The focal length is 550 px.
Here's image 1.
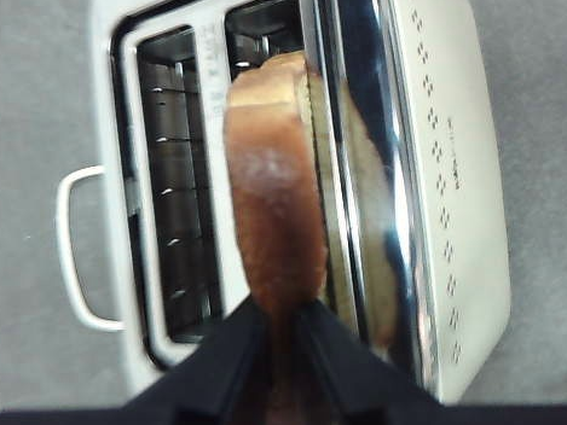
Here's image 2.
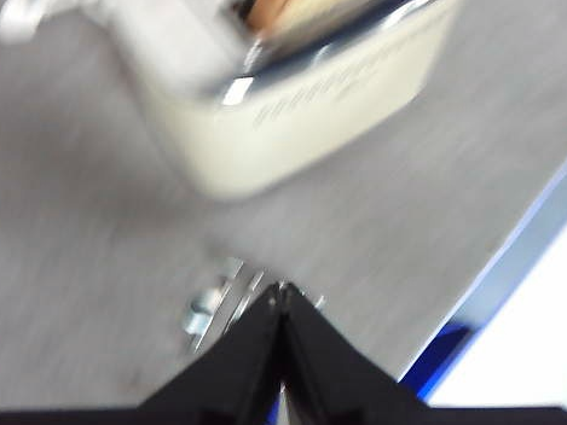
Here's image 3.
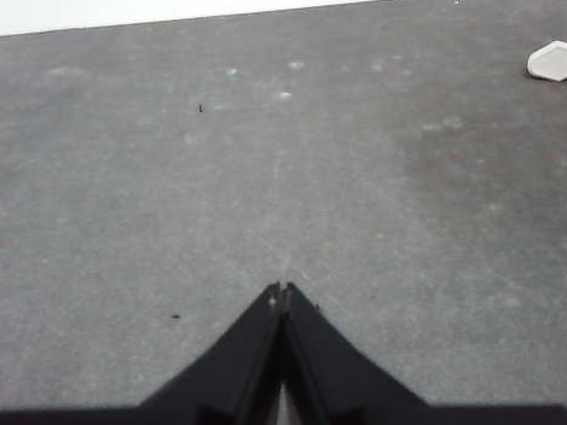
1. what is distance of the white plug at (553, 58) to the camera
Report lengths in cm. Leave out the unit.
47.0
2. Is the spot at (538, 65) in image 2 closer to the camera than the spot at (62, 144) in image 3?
no
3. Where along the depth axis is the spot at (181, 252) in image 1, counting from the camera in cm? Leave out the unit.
27.4
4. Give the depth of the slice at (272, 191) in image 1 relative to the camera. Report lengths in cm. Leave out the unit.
10.3
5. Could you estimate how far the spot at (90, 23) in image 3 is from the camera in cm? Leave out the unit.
68.4
